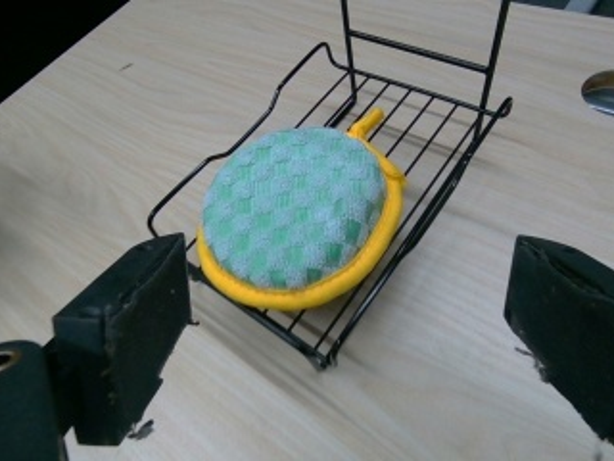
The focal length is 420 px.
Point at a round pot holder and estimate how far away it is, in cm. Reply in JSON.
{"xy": [304, 200], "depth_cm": 22.2}
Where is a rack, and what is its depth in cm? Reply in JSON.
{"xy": [434, 129], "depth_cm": 31.6}
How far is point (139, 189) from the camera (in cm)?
34.9
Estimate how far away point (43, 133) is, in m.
0.42
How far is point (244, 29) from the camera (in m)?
0.44
